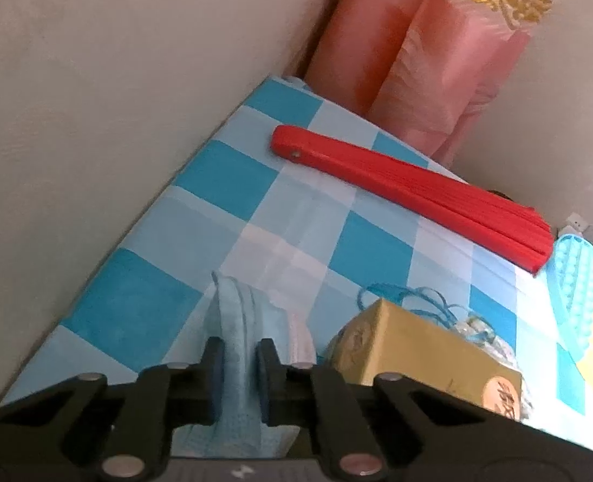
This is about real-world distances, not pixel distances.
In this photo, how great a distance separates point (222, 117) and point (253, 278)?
13.3 centimetres

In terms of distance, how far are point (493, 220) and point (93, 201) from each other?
305 millimetres

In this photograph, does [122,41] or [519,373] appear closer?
[122,41]

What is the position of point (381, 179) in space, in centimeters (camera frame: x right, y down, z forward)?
(6.5, -4.7, 30.2)

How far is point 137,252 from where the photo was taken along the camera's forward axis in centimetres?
20.7

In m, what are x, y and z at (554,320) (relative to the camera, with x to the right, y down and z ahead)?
(0.240, 0.070, 0.313)

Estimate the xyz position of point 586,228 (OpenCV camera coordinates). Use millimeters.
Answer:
(914, -46, 1023)

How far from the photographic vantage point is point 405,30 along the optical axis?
16.07 inches

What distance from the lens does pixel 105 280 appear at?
19.1 centimetres

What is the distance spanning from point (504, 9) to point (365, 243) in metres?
0.26

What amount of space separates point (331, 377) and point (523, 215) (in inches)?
12.59

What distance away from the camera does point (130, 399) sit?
0.251 ft

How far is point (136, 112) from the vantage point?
0.15m

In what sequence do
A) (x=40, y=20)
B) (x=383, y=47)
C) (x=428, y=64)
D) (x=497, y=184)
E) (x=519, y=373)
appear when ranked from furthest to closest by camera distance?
(x=497, y=184)
(x=383, y=47)
(x=428, y=64)
(x=519, y=373)
(x=40, y=20)

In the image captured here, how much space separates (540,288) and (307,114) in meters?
0.27

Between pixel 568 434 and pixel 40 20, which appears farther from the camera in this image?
pixel 568 434

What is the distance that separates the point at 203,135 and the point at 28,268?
0.542ft

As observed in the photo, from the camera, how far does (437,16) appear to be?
344 mm

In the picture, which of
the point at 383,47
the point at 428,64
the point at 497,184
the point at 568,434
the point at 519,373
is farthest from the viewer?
the point at 497,184

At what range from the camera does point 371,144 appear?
343mm

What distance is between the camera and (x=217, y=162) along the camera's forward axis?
10.54 inches

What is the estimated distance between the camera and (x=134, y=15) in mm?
112

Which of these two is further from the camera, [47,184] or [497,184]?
[497,184]
